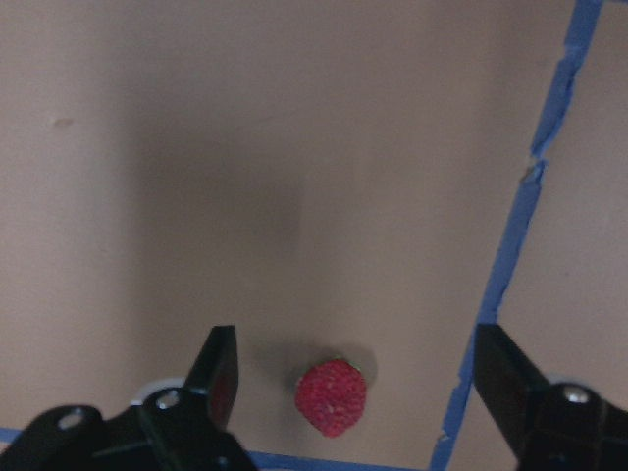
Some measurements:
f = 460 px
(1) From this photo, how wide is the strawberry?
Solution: ~1.2 in.
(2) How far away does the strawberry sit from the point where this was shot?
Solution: ~7.9 in.
